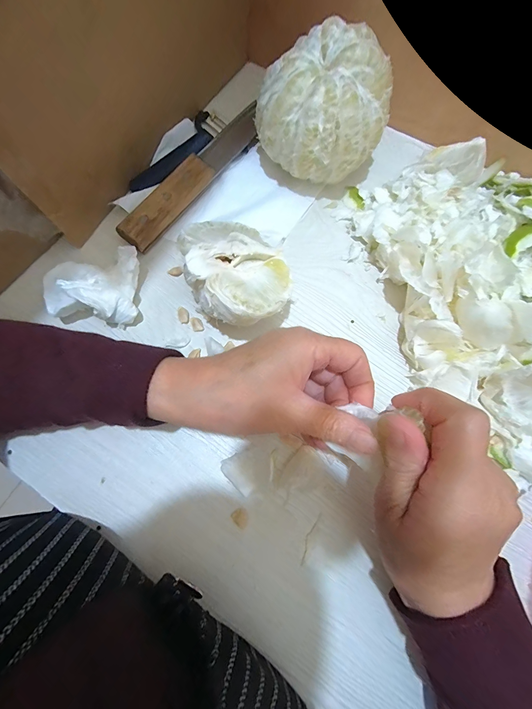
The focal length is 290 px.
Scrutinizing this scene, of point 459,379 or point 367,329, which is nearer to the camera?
point 459,379

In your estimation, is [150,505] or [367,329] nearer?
[150,505]

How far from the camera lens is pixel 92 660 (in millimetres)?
151

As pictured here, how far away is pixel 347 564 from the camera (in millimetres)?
222

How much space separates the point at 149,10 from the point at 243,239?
0.629ft

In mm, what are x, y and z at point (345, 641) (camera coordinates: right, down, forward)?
(57, 205, 210)

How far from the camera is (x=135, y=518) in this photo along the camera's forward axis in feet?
0.744

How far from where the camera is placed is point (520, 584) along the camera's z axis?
0.220 m

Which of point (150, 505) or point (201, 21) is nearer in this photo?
point (150, 505)

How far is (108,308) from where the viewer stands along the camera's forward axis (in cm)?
24.4

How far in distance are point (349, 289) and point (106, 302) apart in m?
0.216

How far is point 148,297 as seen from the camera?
274 mm

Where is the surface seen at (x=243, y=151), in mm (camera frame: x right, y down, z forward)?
(-23, -212, 306)

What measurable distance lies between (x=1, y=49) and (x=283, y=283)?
210 mm

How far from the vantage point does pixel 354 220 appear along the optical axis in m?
0.285

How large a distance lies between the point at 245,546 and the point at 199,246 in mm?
228

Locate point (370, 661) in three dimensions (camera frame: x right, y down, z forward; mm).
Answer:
(74, 218, 208)

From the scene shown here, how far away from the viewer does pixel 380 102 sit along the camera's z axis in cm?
24.9

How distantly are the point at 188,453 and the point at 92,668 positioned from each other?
4.84 inches

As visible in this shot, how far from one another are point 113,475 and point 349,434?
0.620ft

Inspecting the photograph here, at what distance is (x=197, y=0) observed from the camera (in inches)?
10.19
